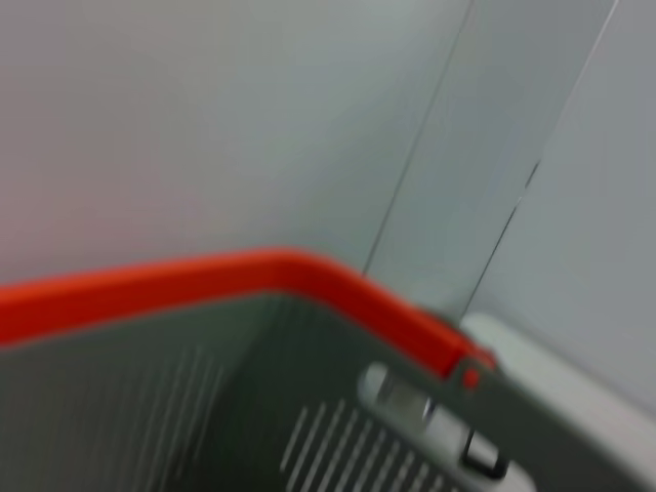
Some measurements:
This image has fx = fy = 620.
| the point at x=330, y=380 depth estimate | 0.383 m |
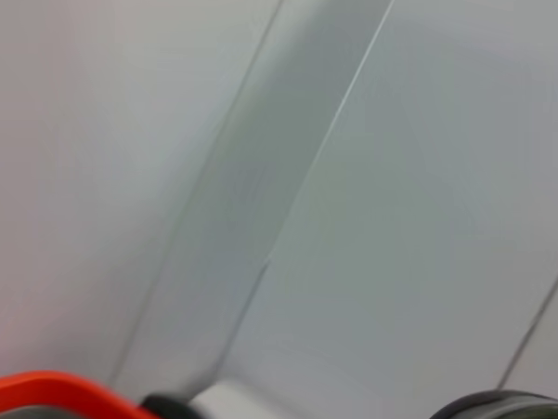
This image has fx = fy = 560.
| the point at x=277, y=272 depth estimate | 0.943 m |
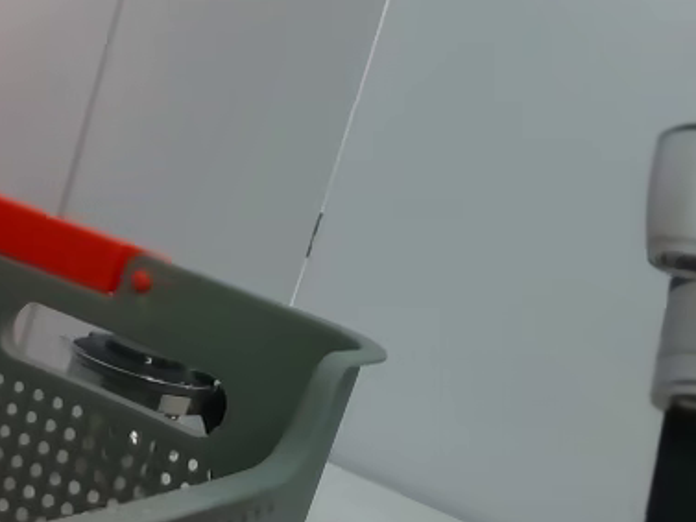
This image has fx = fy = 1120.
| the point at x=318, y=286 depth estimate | 1.035 m |
